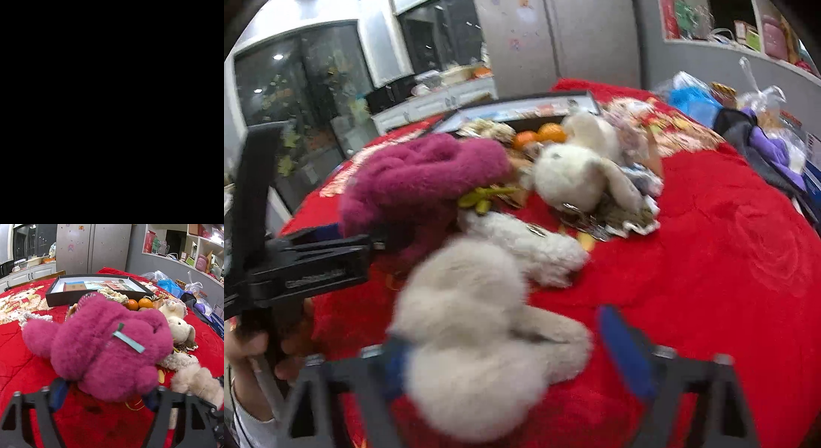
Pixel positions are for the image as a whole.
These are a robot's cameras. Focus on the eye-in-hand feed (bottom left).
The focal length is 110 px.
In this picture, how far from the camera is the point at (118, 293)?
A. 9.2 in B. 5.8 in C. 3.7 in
A.
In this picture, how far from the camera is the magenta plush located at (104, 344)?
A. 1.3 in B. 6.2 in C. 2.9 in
C.
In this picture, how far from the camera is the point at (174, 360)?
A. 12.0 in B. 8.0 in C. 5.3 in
C.
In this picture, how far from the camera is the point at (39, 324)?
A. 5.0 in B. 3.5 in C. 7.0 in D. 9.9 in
B.
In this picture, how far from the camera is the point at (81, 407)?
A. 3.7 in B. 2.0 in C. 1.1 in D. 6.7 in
A.
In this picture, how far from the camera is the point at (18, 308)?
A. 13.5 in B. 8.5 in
B.
